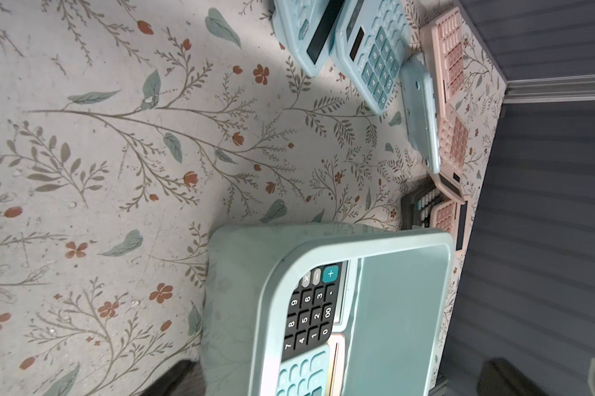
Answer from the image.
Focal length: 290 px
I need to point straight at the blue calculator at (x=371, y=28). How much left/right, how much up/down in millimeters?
right 37 millimetres and up 106 millimetres
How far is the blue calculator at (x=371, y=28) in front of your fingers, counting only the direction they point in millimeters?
304 millimetres
